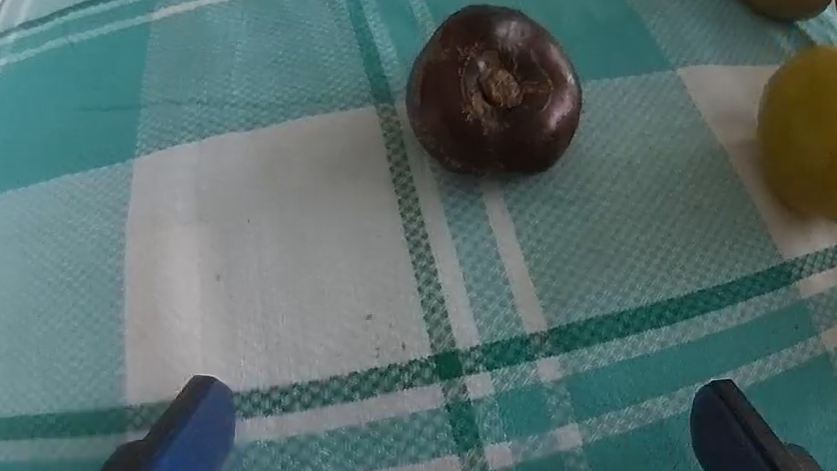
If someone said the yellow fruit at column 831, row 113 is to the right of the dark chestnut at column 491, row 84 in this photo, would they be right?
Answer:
yes
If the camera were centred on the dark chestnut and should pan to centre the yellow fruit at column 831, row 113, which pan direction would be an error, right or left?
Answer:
left
